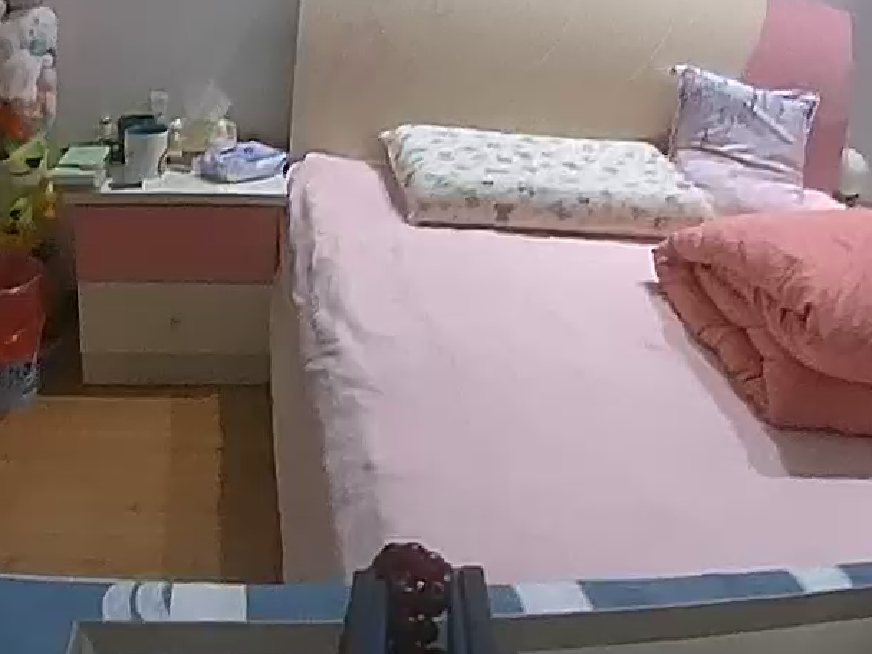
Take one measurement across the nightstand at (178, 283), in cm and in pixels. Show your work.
True size ≈ 46.6 cm
Endpoints: (178, 171), (178, 383)
Size in pixels = 383 - 171 = 212 px
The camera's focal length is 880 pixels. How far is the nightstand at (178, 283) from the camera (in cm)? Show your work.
Distance from the camera = focal length * true size / size in pixels = 880 * 46.6 / 212 = 193.4 cm
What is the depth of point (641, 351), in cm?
131.7
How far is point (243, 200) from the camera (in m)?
1.76
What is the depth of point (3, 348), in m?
1.70
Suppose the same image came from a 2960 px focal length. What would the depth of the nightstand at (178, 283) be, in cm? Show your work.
Distance from the camera = focal length * true size / size in pixels = 2960 * 46.6 / 212 = 650.6 cm
